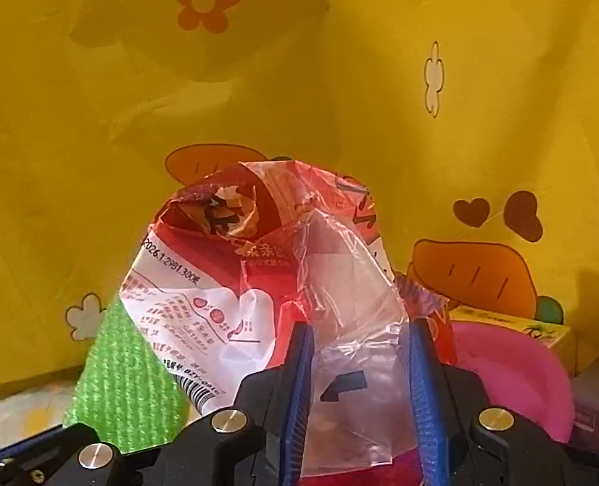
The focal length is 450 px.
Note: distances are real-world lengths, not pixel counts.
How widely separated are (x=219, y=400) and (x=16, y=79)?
1.751 feet

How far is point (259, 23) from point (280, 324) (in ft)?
1.562

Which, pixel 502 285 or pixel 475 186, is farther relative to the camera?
pixel 502 285

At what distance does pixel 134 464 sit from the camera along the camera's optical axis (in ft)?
0.249

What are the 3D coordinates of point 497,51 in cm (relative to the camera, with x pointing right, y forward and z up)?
(15.8, 31.5, 15.7)

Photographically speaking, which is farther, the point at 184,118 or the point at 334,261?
the point at 184,118

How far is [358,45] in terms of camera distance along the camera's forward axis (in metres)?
0.493

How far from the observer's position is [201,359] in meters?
0.141

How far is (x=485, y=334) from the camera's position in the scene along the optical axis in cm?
31.3

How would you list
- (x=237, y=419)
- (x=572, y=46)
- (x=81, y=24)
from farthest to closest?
(x=81, y=24)
(x=572, y=46)
(x=237, y=419)

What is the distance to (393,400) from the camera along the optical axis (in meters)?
0.106

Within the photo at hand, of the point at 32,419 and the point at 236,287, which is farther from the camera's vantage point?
the point at 32,419

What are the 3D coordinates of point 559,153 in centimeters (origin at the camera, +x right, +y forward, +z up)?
(20.9, 31.4, 7.3)

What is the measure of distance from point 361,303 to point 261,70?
0.485 metres

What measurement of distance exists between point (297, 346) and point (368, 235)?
4.9 cm

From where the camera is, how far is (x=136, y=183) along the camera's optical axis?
0.556 metres

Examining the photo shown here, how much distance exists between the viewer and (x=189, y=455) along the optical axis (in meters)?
0.071

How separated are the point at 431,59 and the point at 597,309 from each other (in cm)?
28.2

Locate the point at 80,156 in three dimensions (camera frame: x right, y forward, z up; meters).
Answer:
(-0.283, 0.516, 0.107)

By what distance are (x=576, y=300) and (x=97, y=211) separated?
21.12 inches

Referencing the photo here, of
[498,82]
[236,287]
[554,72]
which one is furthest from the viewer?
[498,82]

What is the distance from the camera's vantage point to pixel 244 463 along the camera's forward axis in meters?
0.073

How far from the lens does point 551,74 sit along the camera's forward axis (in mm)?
285
